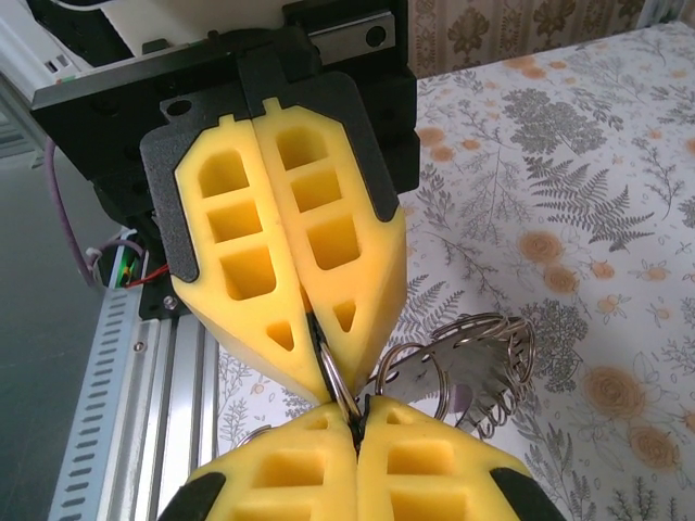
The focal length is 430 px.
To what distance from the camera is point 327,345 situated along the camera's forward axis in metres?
0.084

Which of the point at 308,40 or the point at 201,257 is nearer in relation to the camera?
the point at 201,257

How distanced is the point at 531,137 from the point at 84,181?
1.993ft

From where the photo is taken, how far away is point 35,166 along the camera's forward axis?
64.4cm

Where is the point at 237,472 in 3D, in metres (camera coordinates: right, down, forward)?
(-0.017, 0.032, 0.064)

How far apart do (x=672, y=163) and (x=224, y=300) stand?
1.762ft

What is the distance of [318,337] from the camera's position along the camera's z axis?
8.5 centimetres

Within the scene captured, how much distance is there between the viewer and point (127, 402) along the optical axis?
0.372 meters

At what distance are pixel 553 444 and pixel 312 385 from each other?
0.286m

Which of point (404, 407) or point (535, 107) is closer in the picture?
point (404, 407)

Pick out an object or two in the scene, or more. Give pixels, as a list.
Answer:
- keyring [489, 364]

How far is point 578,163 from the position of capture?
476mm

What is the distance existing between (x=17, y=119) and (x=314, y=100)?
752 millimetres

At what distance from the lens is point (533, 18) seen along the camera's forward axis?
68.1 centimetres

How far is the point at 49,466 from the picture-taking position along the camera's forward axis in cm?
34.5

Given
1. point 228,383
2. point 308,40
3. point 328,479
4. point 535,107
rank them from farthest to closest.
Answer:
point 535,107
point 228,383
point 308,40
point 328,479

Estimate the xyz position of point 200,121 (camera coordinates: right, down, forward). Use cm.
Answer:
(-3.6, -3.3, 10.0)

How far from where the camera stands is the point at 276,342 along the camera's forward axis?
0.287 feet
